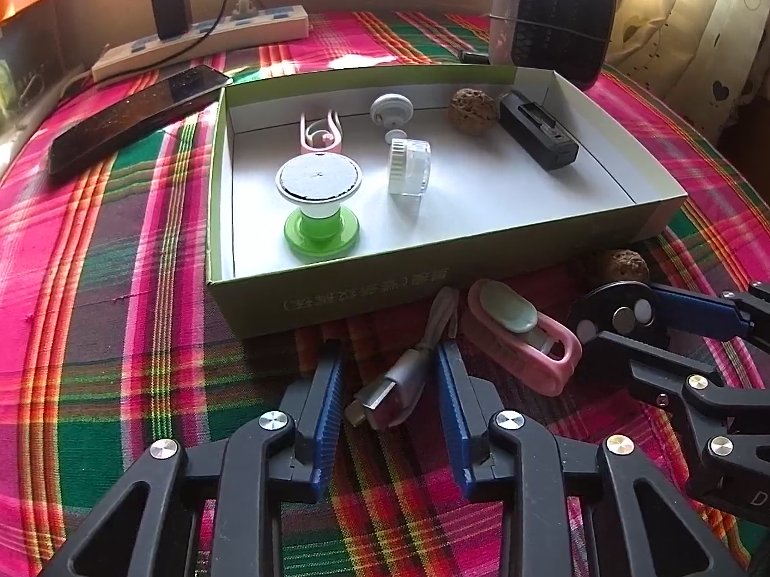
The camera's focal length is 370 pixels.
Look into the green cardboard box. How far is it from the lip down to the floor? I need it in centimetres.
About 3.6 centimeters.
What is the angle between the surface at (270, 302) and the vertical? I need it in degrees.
About 1 degree.
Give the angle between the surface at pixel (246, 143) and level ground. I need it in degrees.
About 2 degrees.
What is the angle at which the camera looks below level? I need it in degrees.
About 56 degrees.
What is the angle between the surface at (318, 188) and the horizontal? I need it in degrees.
About 1 degree.
